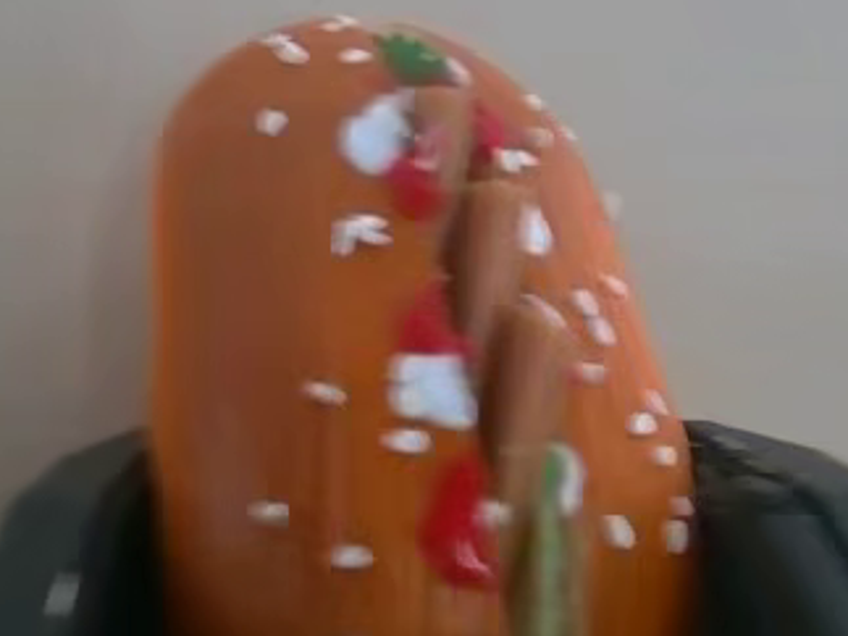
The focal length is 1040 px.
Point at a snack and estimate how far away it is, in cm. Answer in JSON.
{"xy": [421, 440], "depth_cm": 7.3}
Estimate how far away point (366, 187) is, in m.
0.083
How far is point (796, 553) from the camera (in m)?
0.073
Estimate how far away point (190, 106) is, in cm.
9.8
